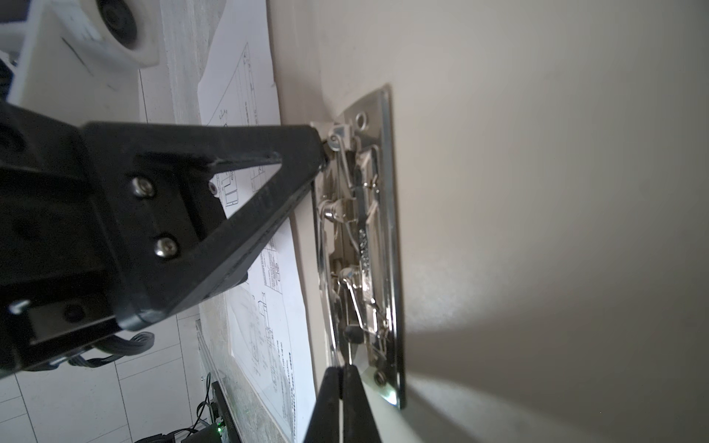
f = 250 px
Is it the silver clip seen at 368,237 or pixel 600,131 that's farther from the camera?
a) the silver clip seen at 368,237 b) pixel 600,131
a
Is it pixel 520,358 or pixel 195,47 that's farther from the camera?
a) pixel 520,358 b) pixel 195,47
b
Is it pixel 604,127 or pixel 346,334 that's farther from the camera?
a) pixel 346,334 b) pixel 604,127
a
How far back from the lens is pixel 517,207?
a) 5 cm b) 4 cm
a
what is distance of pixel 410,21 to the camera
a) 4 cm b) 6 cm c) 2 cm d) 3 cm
b
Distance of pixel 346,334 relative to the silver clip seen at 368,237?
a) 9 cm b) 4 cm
b
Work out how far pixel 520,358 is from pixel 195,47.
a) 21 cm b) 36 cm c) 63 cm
b
